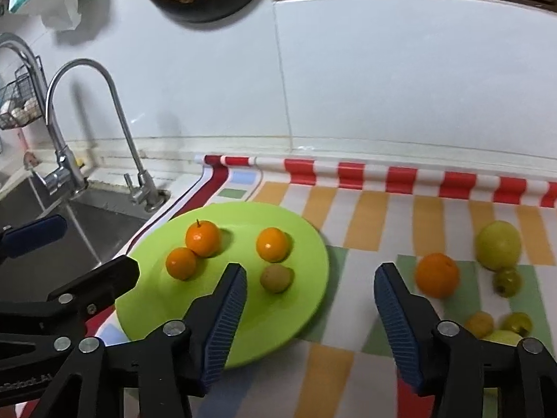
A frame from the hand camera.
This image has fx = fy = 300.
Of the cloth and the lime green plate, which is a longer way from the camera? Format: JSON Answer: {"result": "lime green plate"}
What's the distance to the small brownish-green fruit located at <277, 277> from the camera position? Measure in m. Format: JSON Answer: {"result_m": 0.260}
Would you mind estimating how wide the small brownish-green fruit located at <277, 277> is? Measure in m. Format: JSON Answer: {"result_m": 0.028}
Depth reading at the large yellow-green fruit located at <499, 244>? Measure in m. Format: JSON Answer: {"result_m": 0.244}
